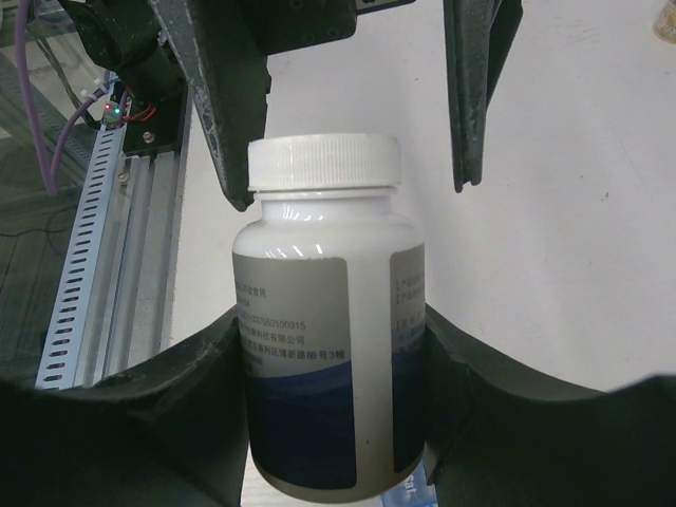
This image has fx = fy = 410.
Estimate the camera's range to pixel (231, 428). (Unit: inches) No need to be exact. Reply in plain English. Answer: It's about 4 in away.
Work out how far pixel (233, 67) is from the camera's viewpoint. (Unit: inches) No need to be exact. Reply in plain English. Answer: Around 5 in.
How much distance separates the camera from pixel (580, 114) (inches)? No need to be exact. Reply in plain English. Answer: Looks like 16 in.
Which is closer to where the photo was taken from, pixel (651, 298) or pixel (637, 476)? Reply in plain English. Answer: Pixel (637, 476) is closest.
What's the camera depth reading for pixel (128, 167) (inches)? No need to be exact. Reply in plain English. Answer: About 19 in.
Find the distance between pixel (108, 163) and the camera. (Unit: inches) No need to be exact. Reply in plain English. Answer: About 19 in.
